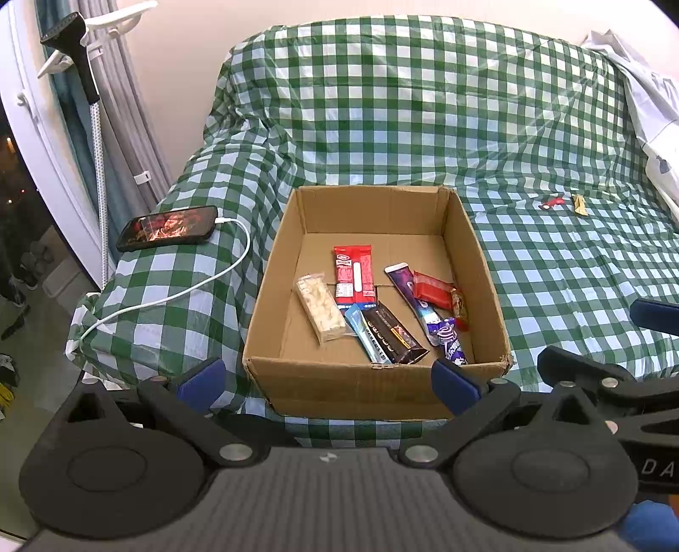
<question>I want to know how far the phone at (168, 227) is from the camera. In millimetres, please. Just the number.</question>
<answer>407</answer>
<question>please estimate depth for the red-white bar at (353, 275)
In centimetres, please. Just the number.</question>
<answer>48.8</answer>
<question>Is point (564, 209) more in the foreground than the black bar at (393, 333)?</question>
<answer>no</answer>
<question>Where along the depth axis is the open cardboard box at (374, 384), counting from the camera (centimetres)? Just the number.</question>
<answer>30.6</answer>
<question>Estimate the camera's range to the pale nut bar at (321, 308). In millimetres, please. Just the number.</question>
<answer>430</answer>
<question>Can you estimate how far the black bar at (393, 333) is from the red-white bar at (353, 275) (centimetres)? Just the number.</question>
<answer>12.4</answer>
